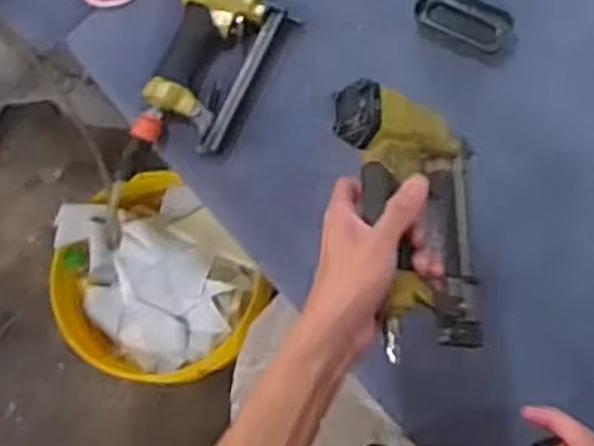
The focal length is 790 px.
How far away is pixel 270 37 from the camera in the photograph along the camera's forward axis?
89.7 centimetres

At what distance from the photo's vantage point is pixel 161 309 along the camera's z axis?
1.336 metres

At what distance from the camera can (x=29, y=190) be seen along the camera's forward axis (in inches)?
70.86

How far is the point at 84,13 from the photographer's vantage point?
3.158ft

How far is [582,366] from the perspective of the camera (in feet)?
2.467

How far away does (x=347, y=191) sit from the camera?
2.020 ft

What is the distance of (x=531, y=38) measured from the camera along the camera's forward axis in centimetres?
87.4

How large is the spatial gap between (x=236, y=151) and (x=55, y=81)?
44.8 cm

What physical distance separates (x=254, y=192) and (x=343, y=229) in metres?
0.346

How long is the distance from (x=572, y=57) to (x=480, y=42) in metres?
0.109

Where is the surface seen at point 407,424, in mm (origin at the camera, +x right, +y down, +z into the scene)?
(116, 202, 808)

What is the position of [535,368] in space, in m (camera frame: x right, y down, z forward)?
(0.237, 0.143, 0.761)

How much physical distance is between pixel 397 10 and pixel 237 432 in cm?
55.2

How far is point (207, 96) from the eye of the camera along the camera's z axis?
0.905m

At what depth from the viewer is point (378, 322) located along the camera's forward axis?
22.63 inches

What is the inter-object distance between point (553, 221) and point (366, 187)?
295 millimetres

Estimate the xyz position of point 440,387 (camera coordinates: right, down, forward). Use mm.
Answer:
(147, 164, 794)
